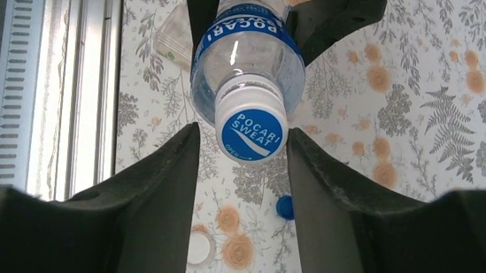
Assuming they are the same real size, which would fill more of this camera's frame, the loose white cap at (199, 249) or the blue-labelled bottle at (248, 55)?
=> the blue-labelled bottle
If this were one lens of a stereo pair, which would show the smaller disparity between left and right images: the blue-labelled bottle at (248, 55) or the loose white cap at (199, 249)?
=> the loose white cap
